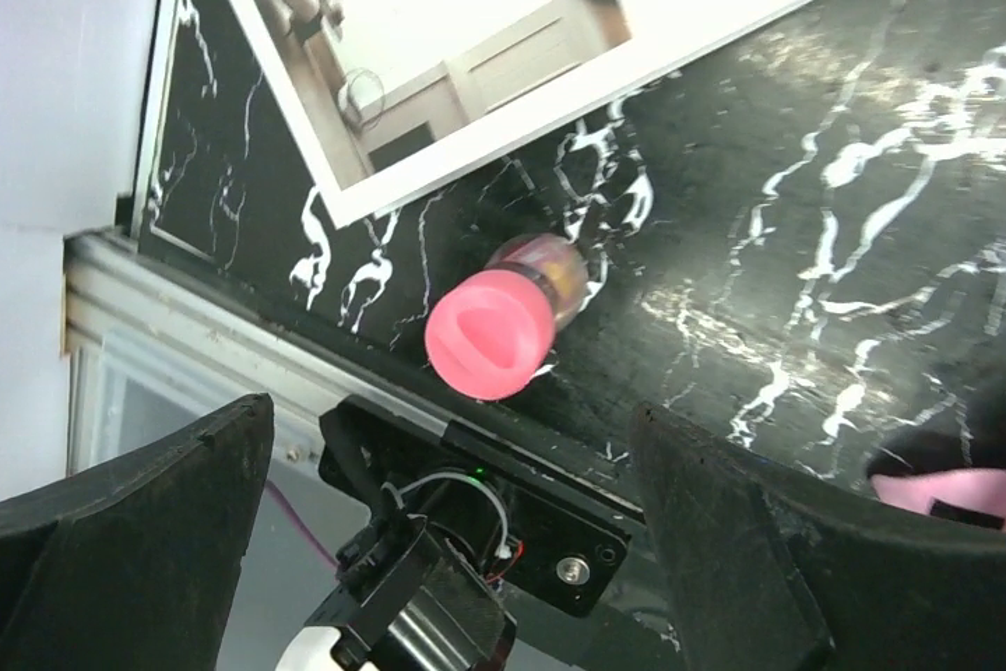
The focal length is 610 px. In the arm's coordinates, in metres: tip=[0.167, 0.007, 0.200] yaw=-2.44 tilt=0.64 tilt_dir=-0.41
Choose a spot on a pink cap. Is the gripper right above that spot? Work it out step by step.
Pink cap: pixel (489, 334)
Where the gripper would land: (506, 342)
Error right in the picture ≈ -0.006 m
Error up in the picture ≈ 0.002 m
Picture right, in the arm's axes = (cos(yaw), sin(yaw)) = (cos(-2.44), sin(-2.44)) = (-0.764, -0.645)
Picture up, in the arm's axes = (-sin(yaw), cos(yaw)) = (0.645, -0.764)
Move = error right * picture right + error up * picture up = -0.006 * (-0.764, -0.645) + 0.002 * (0.645, -0.764) = (0.006, 0.002) m
Target = tip + move = (0.167, 0.007) + (0.006, 0.002) = (0.173, 0.009) m
Distance to move = sqrt(0.006^2 + 0.002^2) = 0.006 m
Lined up (within 0.02 m)? 0.006 < 0.02, so yes
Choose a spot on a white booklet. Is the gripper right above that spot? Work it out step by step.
White booklet: pixel (477, 70)
Where the gripper would land: (506, 342)
Error right in the picture ≈ -0.038 m
Error up in the picture ≈ 0.095 m
Picture right, in the arm's axes = (cos(yaw), sin(yaw)) = (cos(-2.44), sin(-2.44)) = (-0.764, -0.645)
Picture up, in the arm's axes = (-sin(yaw), cos(yaw)) = (0.645, -0.764)
Move = error right * picture right + error up * picture up = -0.038 * (-0.764, -0.645) + 0.095 * (0.645, -0.764) = (0.090, -0.048) m
Target = tip + move = (0.167, 0.007) + (0.090, -0.048) = (0.257, -0.041) m
Distance to move = sqrt(0.090^2 + (-0.048)^2) = 0.102 m
Lined up (within 0.02 m)? 0.102 >= 0.02, so no
